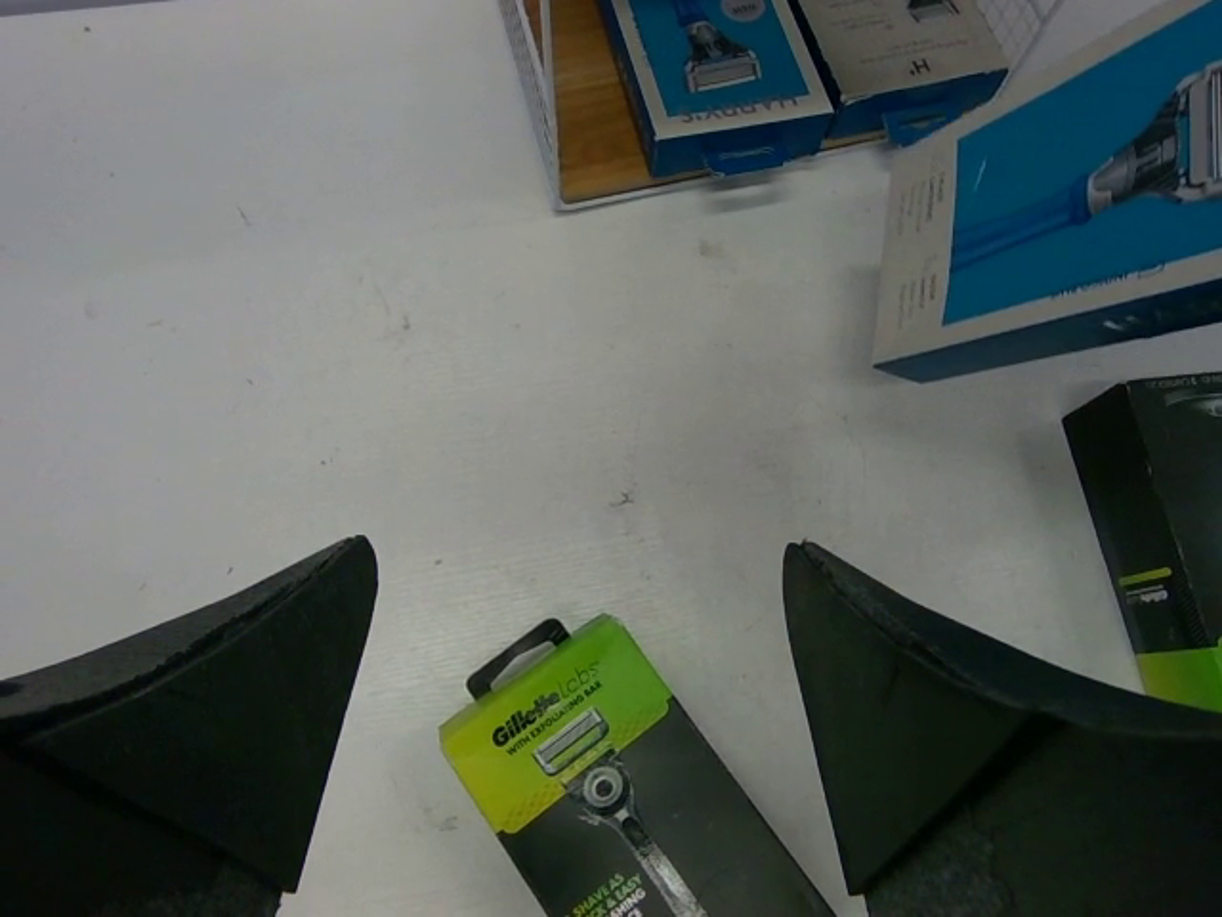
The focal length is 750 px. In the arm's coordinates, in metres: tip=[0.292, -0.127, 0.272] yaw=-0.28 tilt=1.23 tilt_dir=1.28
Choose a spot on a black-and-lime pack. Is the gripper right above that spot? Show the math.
Black-and-lime pack: pixel (621, 820)
Going straight down, the gripper lands at: (586, 658)
Offset right in the image ≈ 0.015 m
Offset up in the image ≈ -0.067 m
Image right, in the arm's axes = (cos(yaw), sin(yaw)) = (cos(-0.28), sin(-0.28)) = (0.961, -0.276)
Image up, in the arm's axes = (-sin(yaw), cos(yaw)) = (0.276, 0.961)
Move = offset right * image right + offset up * image up = 0.015 * (0.961, -0.276) + (-0.067) * (0.276, 0.961) = (-0.004, -0.069) m
Goal = tip + move = (0.292, -0.127) + (-0.004, -0.069) = (0.288, -0.196) m
Distance to move = sqrt((-0.004)^2 + (-0.069)^2) = 0.069 m
Lined up (within 0.02 m)? 0.069 >= 0.02, so no
